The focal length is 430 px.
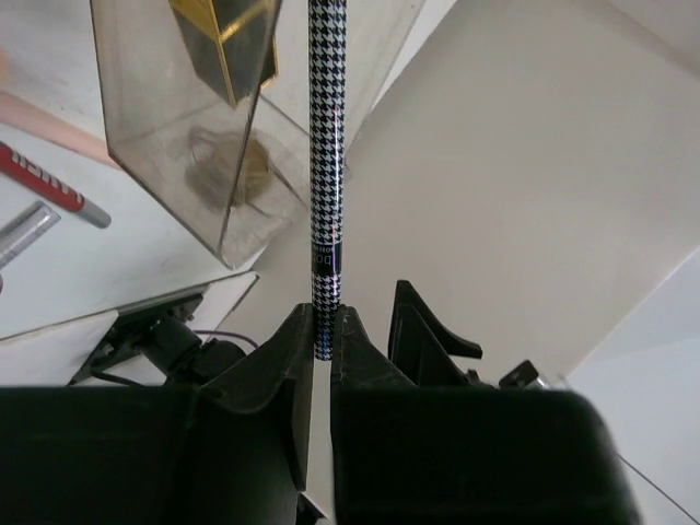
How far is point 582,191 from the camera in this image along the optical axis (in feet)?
2.370

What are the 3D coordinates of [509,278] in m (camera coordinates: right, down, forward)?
(0.295, 0.021, 0.756)

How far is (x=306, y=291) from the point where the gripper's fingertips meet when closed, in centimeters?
68.3

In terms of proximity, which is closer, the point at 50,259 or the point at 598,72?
the point at 50,259

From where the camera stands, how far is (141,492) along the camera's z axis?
0.100ft

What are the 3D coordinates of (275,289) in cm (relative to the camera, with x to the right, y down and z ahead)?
(-13.0, 4.4, 84.2)

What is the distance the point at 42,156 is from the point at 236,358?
350mm

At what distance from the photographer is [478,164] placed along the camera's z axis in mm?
751

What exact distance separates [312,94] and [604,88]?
784 mm

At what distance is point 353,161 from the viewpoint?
792 mm

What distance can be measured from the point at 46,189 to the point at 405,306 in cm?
26.5

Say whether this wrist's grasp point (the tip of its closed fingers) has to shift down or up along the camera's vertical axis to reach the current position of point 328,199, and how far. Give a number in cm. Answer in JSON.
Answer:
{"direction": "up", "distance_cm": 3.5}

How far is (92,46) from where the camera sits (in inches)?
8.61

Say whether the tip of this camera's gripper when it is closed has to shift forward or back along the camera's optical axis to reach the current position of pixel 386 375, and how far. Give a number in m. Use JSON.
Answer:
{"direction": "back", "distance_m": 0.065}

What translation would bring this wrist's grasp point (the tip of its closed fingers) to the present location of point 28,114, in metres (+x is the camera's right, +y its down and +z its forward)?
(-0.153, -0.094, 0.065)

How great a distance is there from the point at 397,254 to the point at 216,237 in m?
0.654

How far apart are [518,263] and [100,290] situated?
2.108 feet

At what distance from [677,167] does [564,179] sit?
171mm

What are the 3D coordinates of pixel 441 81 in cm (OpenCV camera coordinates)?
(17.5, -32.6, 75.1)

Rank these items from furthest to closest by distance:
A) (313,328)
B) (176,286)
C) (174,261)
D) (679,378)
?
(679,378) > (176,286) > (174,261) > (313,328)

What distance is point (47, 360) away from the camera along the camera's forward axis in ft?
1.309

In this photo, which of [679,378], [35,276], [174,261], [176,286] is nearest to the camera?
[35,276]

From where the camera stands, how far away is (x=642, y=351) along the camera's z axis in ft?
3.414

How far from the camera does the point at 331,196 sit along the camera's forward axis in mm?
119

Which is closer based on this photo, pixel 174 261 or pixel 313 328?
pixel 313 328

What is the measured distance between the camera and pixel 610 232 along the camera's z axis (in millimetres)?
718
